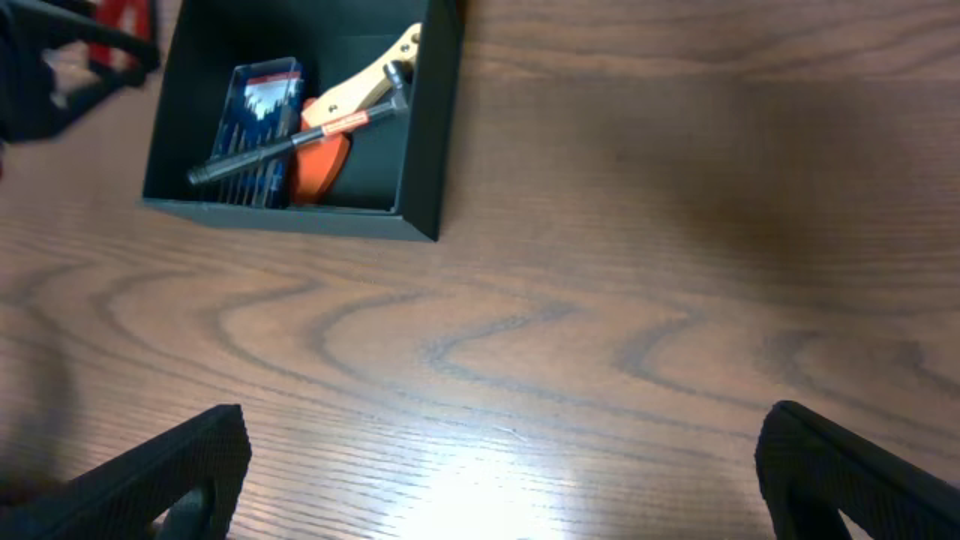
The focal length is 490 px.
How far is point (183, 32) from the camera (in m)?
0.36
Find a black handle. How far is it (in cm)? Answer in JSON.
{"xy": [234, 164], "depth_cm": 37.6}
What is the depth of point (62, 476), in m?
0.40
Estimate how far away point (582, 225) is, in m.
0.35
